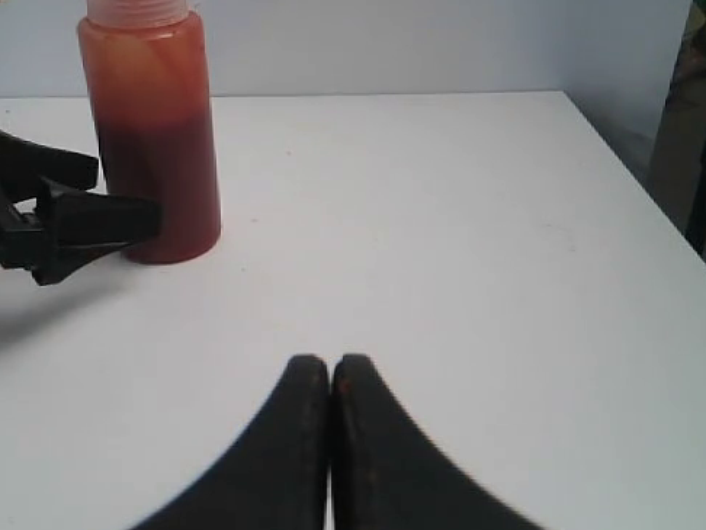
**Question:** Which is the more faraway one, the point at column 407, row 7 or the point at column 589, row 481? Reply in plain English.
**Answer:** I think the point at column 407, row 7.

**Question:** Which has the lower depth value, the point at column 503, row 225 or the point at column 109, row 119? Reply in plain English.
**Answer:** It looks like the point at column 109, row 119 is nearer.

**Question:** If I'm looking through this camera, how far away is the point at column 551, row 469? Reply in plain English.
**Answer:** It's 33.6 cm away.

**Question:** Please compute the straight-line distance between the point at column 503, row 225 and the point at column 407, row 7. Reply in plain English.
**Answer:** Estimated: 25.8 cm.

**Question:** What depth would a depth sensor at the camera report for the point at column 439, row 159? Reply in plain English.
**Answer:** Roughly 59.2 cm.

